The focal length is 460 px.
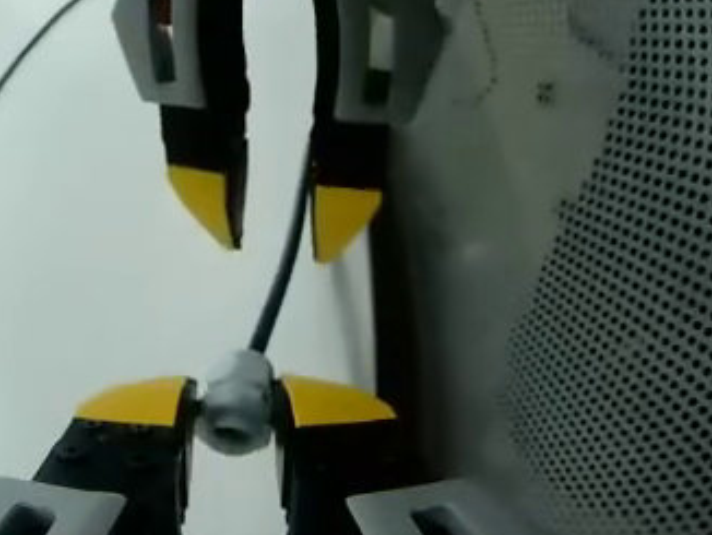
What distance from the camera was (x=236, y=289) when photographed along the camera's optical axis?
0.231 meters

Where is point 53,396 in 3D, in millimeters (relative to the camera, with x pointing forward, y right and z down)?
(216, -163, 83)

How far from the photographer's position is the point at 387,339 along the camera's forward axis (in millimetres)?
223

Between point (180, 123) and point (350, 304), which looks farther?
point (350, 304)

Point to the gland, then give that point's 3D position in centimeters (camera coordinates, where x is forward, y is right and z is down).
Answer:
(239,415), at (11.9, -2.9, 4.1)

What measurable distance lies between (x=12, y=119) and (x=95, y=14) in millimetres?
139

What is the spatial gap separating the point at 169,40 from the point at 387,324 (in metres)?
0.164

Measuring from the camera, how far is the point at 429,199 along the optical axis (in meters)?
0.242

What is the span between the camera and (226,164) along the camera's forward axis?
132 mm

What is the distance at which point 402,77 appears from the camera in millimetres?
103

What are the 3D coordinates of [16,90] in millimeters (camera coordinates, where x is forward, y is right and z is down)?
(323, -315, -158)

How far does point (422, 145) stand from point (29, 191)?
0.277 metres

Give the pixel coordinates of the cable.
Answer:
(274, 300)

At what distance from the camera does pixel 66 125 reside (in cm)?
29.2

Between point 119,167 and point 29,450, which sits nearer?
point 29,450

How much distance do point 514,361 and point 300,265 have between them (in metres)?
0.117

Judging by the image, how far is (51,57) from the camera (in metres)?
0.332

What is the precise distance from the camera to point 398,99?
108mm

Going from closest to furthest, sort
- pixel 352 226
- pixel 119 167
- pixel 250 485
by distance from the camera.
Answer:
pixel 352 226, pixel 250 485, pixel 119 167
